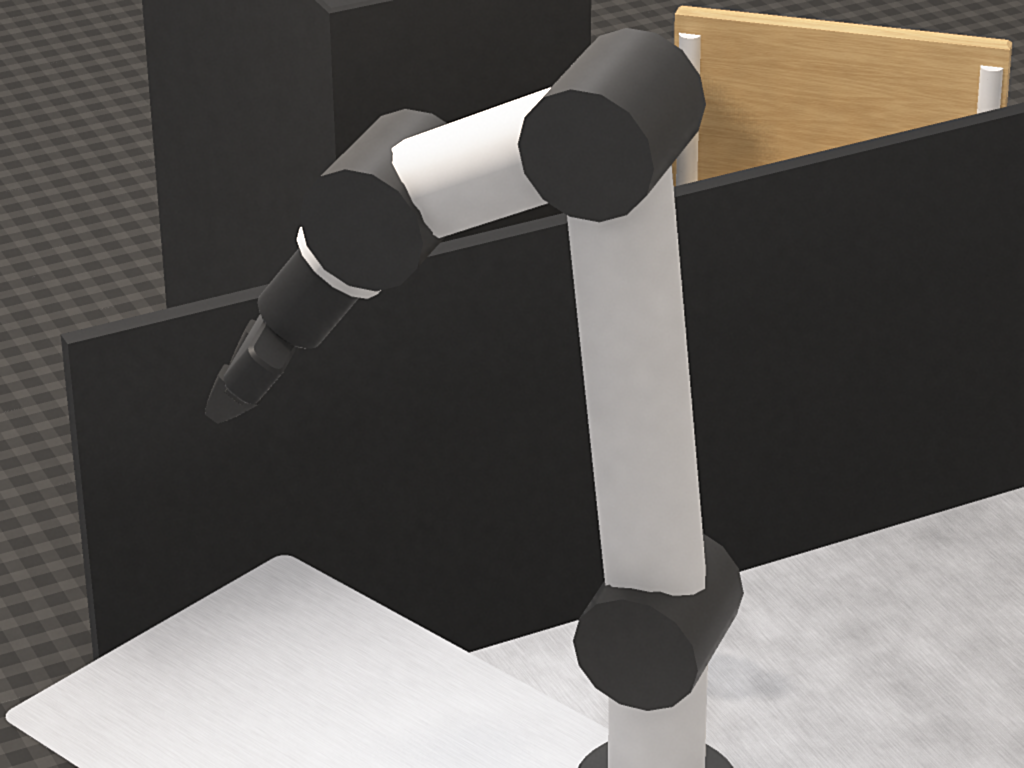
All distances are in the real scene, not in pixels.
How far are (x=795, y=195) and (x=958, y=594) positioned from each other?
0.51 m

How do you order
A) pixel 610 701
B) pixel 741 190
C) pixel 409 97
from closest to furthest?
pixel 610 701, pixel 741 190, pixel 409 97

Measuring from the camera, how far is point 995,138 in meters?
3.10

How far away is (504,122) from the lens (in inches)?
85.04

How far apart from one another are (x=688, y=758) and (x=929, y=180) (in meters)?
0.92

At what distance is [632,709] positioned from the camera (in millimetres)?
2342

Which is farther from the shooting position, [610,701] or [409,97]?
[409,97]

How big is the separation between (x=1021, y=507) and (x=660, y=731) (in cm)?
61.8

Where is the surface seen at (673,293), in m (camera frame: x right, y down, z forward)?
(0.117, -0.066, 2.177)

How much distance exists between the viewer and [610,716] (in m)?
2.38

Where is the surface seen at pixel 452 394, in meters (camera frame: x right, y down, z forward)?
(-0.058, 0.010, 2.934)

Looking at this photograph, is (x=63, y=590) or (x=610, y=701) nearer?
(x=610, y=701)

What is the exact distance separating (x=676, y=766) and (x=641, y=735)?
0.04 metres

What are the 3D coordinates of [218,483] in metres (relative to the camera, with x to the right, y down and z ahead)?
(-0.280, 0.095, 2.857)

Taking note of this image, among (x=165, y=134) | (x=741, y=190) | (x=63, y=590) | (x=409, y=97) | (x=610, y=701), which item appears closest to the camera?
(x=610, y=701)

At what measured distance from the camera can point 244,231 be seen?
3692mm

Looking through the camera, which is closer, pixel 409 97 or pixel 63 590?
pixel 409 97

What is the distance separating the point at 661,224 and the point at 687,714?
426 mm

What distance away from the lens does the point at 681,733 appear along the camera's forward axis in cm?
235.2

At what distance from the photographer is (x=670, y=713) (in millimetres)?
2338

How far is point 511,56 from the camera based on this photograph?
132.87 inches

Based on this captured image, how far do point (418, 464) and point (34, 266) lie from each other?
2.15 metres

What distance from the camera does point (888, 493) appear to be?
3.27m
